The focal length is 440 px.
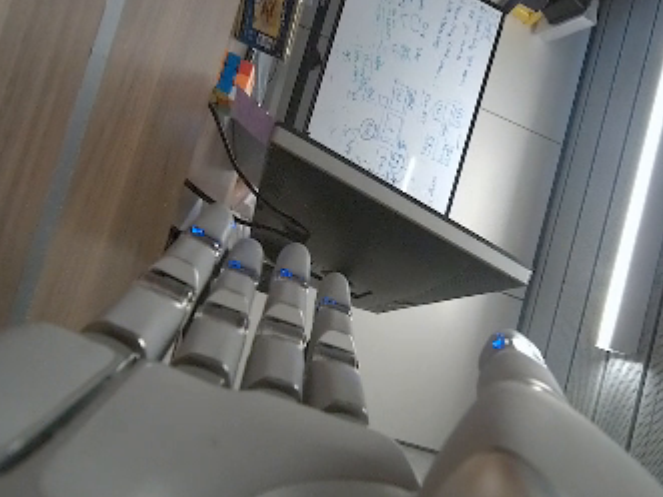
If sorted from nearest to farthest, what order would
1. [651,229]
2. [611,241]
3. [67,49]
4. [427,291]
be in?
[67,49], [427,291], [651,229], [611,241]

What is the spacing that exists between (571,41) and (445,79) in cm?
117.3

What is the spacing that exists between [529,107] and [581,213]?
2.383ft

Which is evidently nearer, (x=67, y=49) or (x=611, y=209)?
(x=67, y=49)

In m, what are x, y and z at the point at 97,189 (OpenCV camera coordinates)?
(-0.141, -0.032, 0.282)

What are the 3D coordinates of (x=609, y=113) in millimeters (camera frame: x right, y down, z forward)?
(1435, -638, 2244)

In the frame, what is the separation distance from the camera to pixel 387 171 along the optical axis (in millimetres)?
2067

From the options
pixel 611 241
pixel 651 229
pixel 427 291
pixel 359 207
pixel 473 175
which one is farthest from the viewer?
pixel 473 175

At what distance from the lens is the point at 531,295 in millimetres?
2393

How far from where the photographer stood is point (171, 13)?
32.7 cm

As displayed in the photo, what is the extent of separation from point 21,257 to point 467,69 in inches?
84.64

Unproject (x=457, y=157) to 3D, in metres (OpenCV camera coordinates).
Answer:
(0.601, -0.393, 2.093)

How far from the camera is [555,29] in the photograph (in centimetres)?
255.8

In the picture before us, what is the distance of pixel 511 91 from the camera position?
8.546 ft

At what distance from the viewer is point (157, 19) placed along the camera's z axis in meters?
0.30

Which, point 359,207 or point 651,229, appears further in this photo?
point 651,229

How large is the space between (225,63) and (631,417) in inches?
69.48

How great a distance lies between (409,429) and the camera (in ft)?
7.50

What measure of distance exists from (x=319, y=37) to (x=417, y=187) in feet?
2.48

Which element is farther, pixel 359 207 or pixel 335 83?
pixel 335 83

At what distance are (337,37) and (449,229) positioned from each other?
167.5 cm

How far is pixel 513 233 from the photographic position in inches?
100.29

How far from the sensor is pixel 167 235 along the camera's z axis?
0.48 meters
